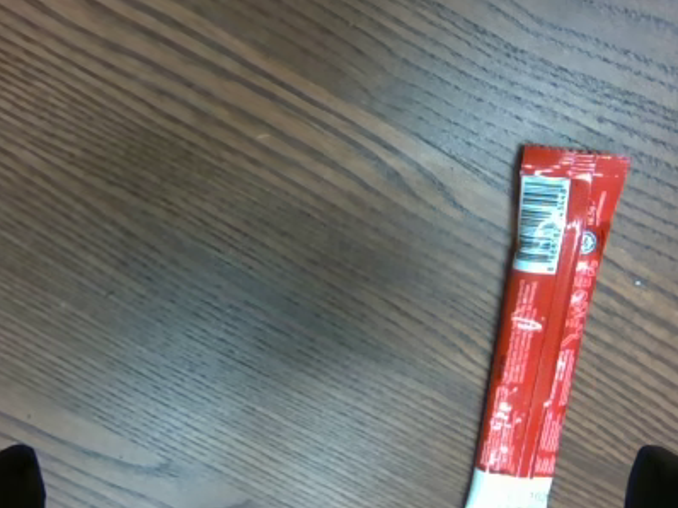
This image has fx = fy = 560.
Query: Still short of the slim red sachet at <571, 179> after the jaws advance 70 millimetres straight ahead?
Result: yes
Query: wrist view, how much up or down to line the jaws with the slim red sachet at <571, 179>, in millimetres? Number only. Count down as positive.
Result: -21
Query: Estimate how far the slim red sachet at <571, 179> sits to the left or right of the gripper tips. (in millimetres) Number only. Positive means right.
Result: +84
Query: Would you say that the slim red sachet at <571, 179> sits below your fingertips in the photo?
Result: no
